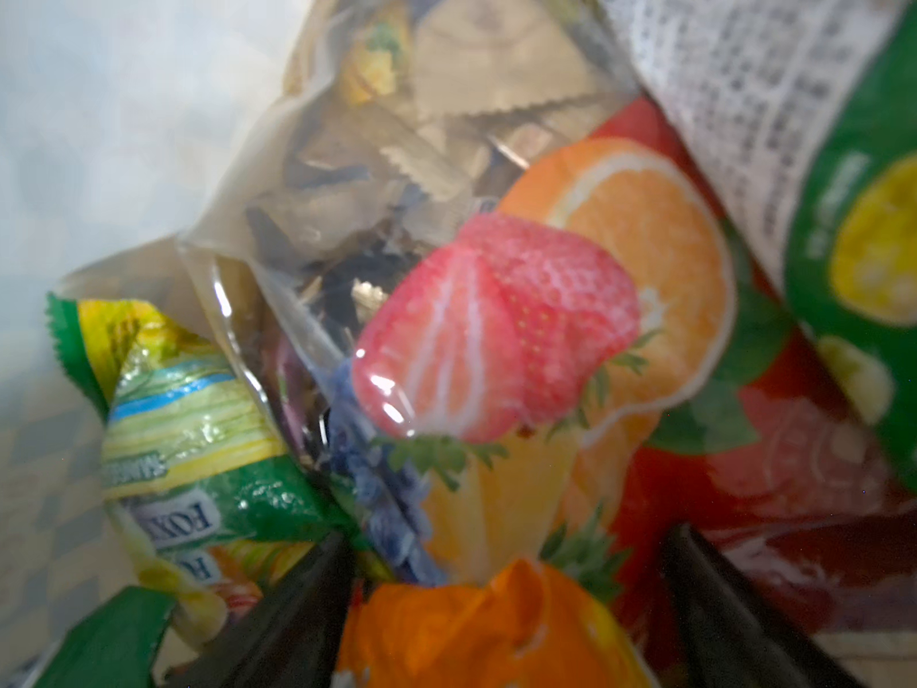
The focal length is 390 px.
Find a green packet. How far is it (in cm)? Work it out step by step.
Position in the image: (219, 514)
Edge pixels: (103, 494), (245, 387)
Apparent size = sqrt((245 - 103)^2 + (494 - 387)^2) = 178 px
Physical size ≈ 4.3 cm
Distance from the camera = focal length * physical size / apparent size = 390 * 4.3 / 178 = 9.4 cm
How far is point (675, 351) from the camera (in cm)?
6.5
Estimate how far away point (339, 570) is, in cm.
7.8
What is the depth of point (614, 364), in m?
0.064
